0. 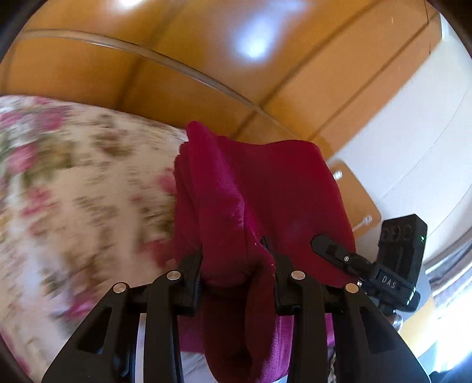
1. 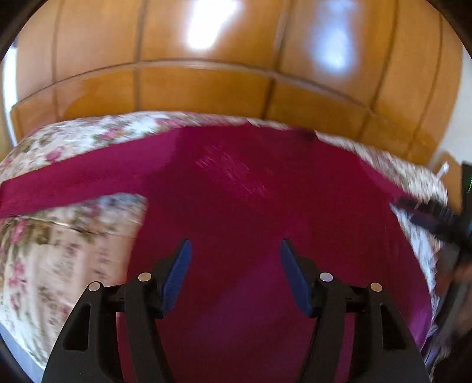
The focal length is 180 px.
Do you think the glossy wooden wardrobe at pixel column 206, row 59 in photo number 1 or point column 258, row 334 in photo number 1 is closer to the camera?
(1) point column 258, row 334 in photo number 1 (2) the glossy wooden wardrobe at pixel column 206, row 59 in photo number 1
(1)
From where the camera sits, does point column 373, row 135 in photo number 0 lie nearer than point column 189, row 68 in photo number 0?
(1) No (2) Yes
(1)
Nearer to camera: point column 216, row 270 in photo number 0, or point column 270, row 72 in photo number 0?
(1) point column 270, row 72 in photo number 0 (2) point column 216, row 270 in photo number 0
(2)
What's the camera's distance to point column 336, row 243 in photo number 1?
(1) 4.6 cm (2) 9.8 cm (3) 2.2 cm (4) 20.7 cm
(4)
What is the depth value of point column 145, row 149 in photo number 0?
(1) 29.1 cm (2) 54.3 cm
(1)
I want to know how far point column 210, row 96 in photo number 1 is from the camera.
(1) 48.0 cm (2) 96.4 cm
(1)
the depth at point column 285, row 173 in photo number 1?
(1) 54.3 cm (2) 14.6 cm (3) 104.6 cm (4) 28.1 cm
(4)
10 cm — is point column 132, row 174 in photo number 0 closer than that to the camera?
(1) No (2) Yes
(1)
